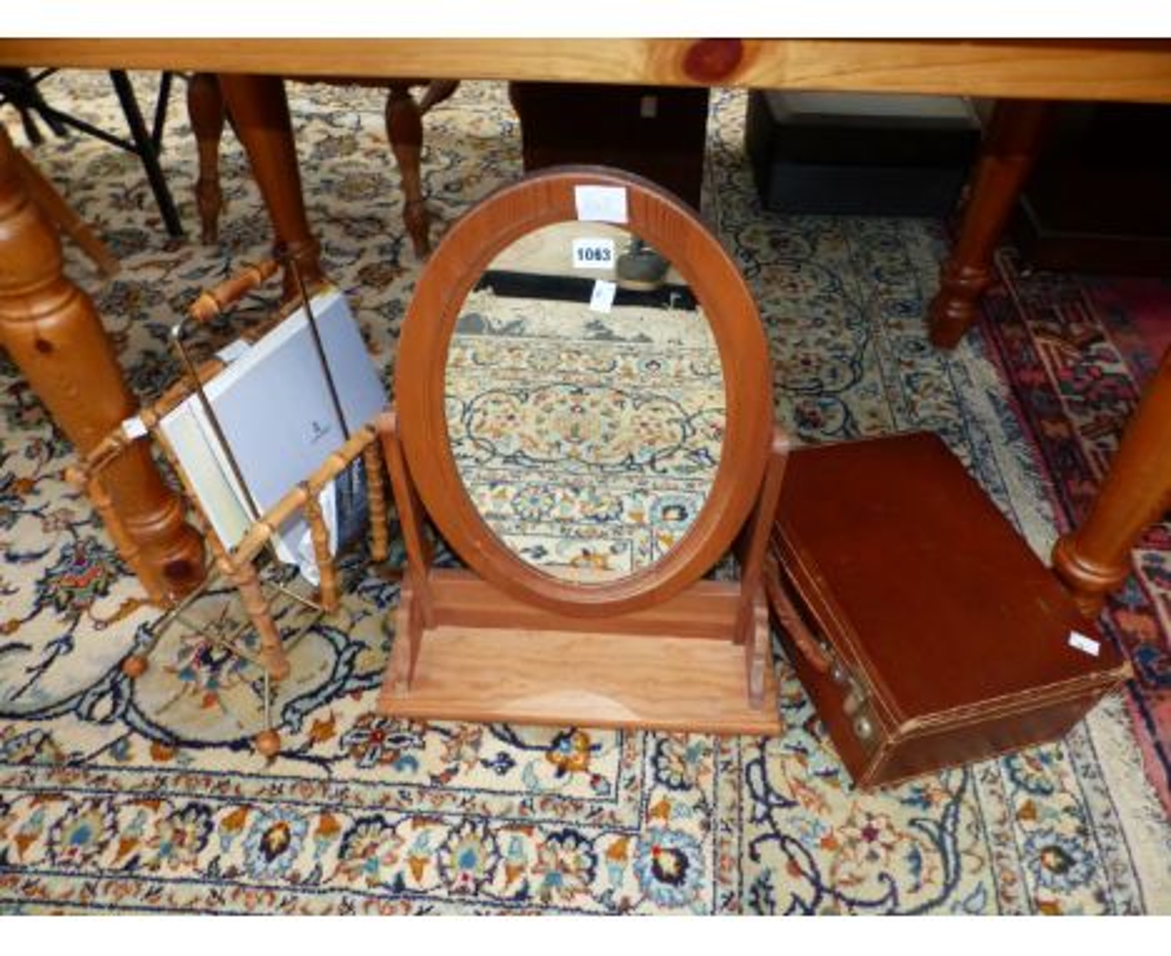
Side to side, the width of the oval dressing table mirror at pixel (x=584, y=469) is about 0.4 m.
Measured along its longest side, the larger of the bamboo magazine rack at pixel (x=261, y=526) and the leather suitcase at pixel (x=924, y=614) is the bamboo magazine rack.
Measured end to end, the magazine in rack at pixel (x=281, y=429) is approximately 0.3 m.
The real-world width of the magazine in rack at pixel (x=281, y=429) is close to 0.2 m.
